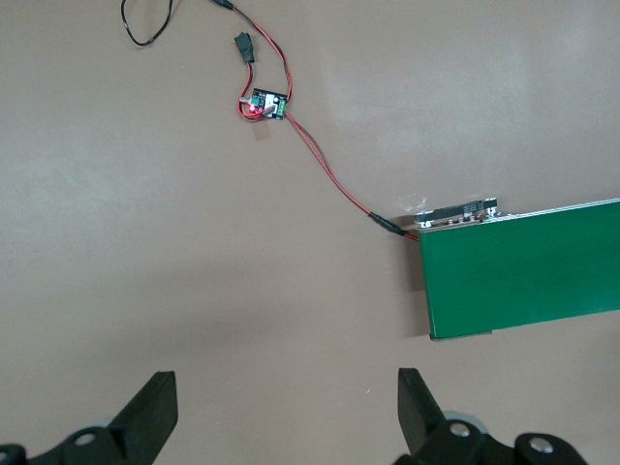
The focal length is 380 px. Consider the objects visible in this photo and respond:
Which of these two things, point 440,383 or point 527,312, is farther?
point 440,383

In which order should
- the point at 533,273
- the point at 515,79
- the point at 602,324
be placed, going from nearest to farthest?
the point at 533,273, the point at 515,79, the point at 602,324

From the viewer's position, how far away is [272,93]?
20.77 inches

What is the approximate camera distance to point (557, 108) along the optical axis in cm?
53.5

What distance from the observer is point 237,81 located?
53.5cm

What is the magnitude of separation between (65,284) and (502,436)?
73.8cm

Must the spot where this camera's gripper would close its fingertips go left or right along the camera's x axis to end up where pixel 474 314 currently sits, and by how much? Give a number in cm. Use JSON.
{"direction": "right", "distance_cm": 22.8}

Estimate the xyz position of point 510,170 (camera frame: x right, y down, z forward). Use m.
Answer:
(0.289, -0.097, 0.548)

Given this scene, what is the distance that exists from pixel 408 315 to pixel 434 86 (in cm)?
34.0

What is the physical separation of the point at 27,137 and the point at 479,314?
27.30 inches

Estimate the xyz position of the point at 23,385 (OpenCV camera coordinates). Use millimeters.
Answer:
(-468, 240, 603)

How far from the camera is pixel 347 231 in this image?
1.847 feet

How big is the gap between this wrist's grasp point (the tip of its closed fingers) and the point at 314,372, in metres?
0.456

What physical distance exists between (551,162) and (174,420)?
59.4 centimetres

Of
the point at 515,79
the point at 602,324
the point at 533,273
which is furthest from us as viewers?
the point at 602,324

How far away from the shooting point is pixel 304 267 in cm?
57.1

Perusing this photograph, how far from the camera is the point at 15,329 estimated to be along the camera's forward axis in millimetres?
590

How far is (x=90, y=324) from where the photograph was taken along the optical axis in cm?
58.8

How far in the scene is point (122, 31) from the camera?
52.7cm

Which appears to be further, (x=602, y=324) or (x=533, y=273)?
(x=602, y=324)

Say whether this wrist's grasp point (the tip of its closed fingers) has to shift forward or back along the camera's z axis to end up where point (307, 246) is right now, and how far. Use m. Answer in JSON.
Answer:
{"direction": "forward", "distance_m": 0.403}

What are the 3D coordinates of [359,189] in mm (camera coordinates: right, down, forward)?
(69, -70, 555)

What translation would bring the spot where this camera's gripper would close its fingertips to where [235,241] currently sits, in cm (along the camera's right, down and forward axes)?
(-10.6, -5.5, 40.3)

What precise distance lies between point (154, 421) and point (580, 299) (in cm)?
55.4

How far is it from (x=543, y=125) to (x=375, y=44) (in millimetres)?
270

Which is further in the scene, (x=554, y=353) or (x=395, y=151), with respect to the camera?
(x=554, y=353)

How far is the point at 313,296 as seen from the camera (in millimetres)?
577
